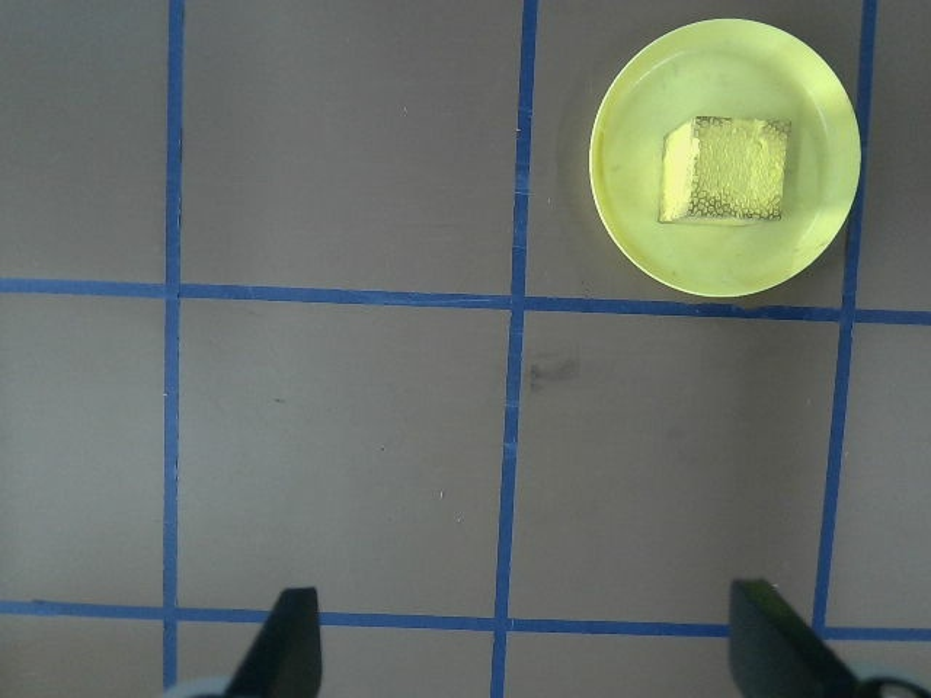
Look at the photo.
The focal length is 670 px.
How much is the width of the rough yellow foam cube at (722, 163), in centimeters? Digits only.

7.8

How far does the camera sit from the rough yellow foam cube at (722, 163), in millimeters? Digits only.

407

